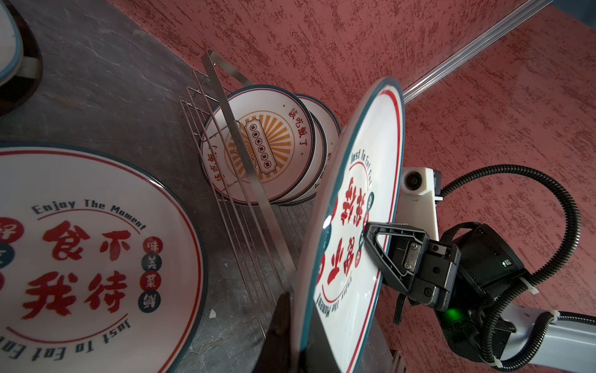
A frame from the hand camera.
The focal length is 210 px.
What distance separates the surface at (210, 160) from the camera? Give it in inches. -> 13 inches
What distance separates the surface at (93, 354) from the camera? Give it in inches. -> 6 inches
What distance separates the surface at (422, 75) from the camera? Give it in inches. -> 31 inches
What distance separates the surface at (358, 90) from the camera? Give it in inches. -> 29 inches
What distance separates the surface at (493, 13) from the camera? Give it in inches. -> 27 inches
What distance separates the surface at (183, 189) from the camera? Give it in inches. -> 11 inches
